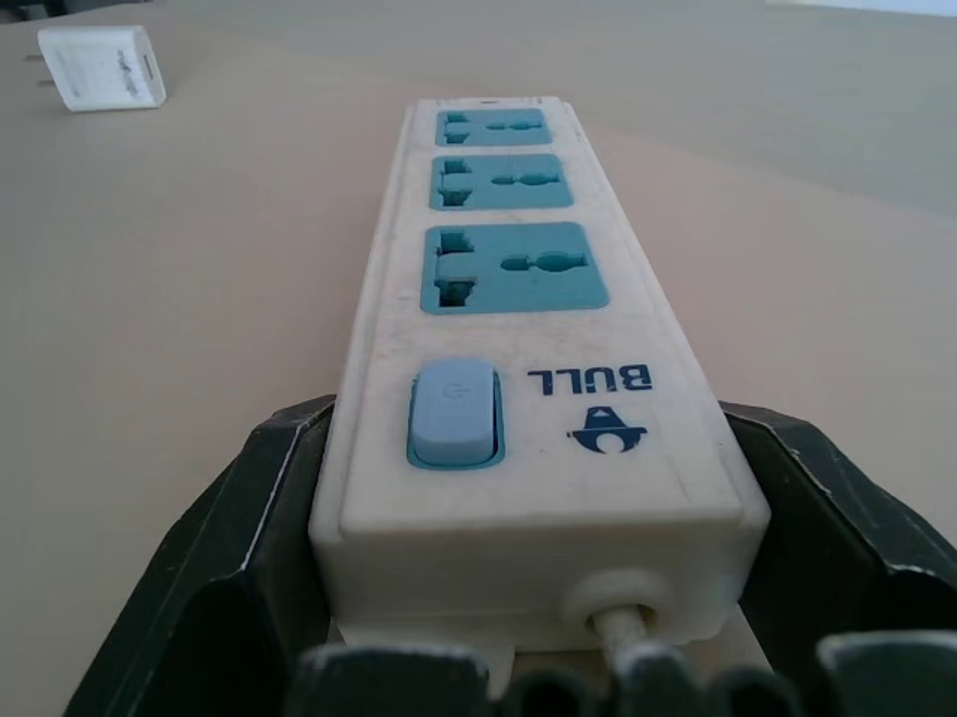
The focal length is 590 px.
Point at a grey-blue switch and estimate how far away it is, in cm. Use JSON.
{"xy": [455, 410], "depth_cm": 7.4}
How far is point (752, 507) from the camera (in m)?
0.068
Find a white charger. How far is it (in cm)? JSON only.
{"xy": [102, 70], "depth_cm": 30.6}
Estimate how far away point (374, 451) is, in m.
0.074
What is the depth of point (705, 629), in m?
0.077
